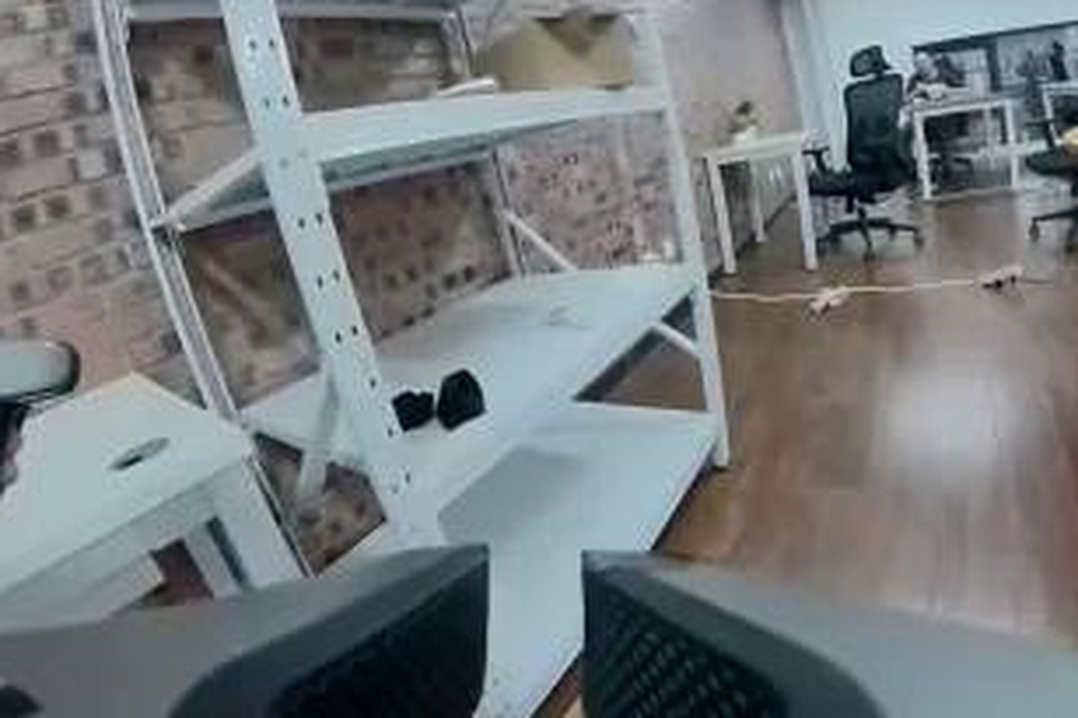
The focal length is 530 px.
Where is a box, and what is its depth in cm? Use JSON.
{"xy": [579, 47], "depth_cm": 90.2}
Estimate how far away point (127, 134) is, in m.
0.82
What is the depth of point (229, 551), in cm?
48.3
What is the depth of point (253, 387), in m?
1.05
